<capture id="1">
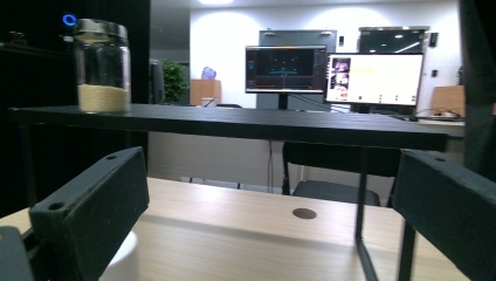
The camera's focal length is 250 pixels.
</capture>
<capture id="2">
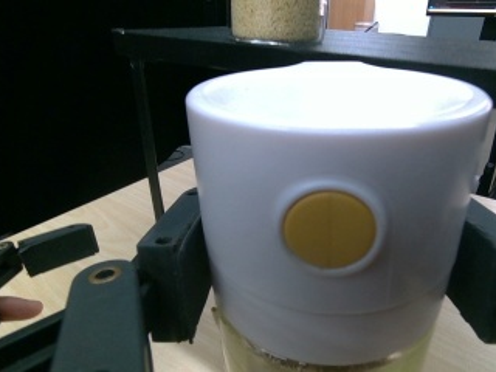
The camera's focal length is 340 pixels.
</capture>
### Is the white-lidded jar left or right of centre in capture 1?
left

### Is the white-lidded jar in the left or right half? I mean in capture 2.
right

